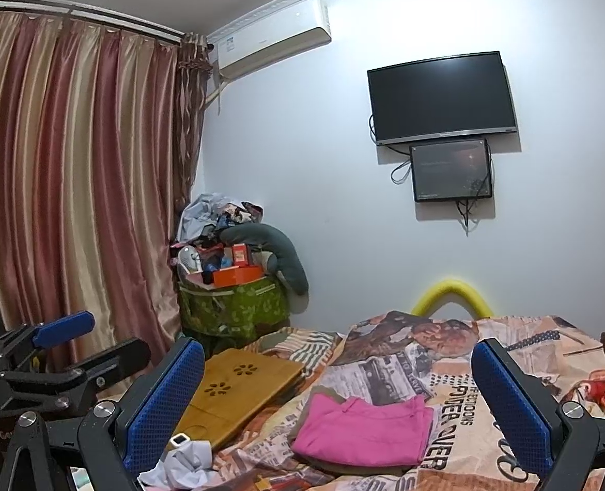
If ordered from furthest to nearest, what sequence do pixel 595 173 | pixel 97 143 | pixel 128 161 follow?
1. pixel 128 161
2. pixel 97 143
3. pixel 595 173

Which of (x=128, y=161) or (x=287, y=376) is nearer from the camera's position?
(x=287, y=376)

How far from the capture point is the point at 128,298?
1624 mm

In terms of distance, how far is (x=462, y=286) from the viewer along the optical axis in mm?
1471

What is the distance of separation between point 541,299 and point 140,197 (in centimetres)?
237.5

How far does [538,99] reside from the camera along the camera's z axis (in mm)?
1143

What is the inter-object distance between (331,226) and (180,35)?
6.294 ft

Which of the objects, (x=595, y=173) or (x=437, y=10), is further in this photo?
(x=437, y=10)

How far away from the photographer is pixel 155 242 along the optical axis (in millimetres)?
1901

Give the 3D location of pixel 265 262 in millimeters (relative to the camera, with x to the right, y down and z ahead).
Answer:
(-213, 95, 1845)

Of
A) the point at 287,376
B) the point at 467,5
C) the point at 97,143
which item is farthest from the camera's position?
the point at 97,143

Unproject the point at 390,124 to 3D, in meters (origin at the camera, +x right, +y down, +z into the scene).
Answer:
(0.441, -0.627, 1.512)

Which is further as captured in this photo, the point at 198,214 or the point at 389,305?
the point at 198,214

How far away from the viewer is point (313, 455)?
0.489 m

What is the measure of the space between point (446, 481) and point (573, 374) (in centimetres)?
38.9

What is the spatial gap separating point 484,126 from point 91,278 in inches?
84.61

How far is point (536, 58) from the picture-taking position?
109.6 cm

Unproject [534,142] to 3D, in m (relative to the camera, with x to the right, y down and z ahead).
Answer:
(1.118, -0.522, 1.197)

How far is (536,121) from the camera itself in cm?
117.5

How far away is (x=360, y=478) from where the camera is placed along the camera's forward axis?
1.396 feet

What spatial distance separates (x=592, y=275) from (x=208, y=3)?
9.560ft

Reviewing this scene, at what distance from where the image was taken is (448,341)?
31.33 inches

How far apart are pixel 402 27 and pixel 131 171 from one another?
5.992ft
